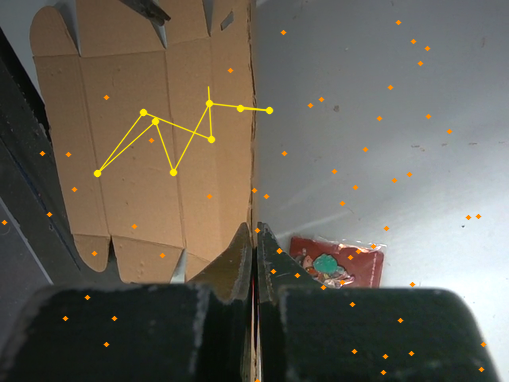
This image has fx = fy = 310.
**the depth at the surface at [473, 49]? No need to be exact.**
Roughly 19 cm.

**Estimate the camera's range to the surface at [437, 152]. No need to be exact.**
Roughly 21 cm.

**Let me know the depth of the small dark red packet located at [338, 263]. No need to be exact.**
Roughly 24 cm.

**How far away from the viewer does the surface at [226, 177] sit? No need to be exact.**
Roughly 25 cm.

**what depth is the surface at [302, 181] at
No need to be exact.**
Roughly 24 cm.

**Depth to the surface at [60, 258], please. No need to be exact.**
Roughly 36 cm.

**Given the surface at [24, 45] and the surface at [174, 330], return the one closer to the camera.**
The surface at [174, 330].

